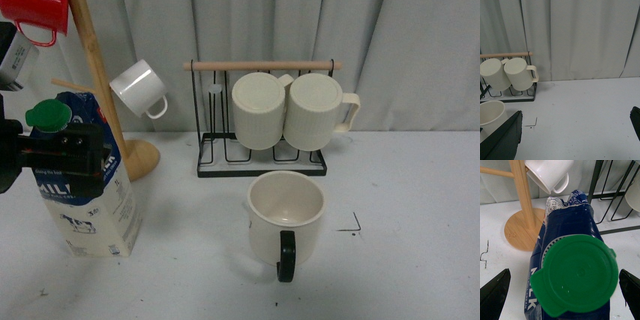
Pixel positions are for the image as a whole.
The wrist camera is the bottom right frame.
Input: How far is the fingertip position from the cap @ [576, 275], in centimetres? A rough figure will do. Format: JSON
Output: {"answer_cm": 5}
